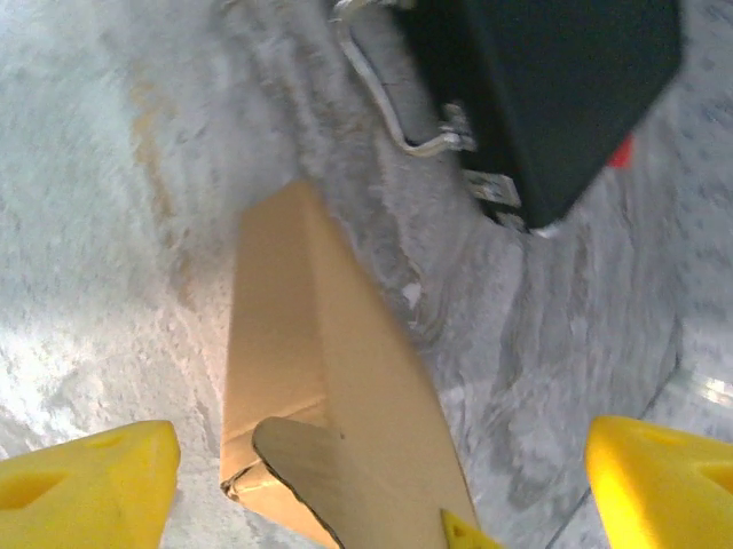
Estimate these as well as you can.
Looking down the gripper's axis, the fingertips are behind the small white label at (498, 189) by 23 cm.
In the gripper's forward direction, the gap from the tips to the box at (333, 378) measures 5 cm.
The separation between the fingertips and the case at (550, 93) measures 26 cm.
From the hand's current position, the small white label at (498, 189) is to the right.
